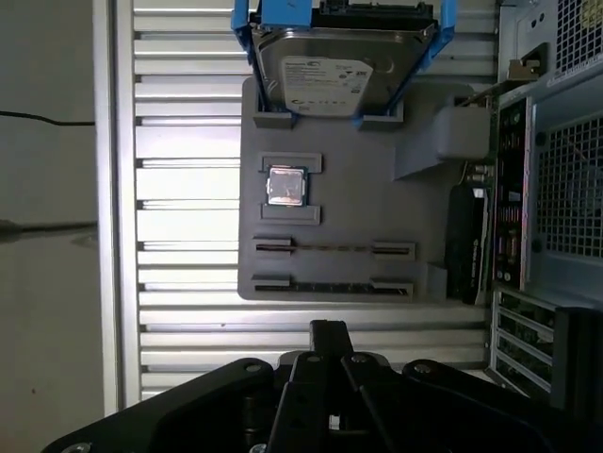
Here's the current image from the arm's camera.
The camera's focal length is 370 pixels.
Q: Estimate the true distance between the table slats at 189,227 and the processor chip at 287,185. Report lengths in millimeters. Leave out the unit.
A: 103
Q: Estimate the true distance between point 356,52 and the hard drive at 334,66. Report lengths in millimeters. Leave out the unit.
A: 21
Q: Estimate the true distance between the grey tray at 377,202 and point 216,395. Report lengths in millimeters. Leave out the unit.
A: 276
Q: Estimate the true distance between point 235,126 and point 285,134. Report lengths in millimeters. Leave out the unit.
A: 49
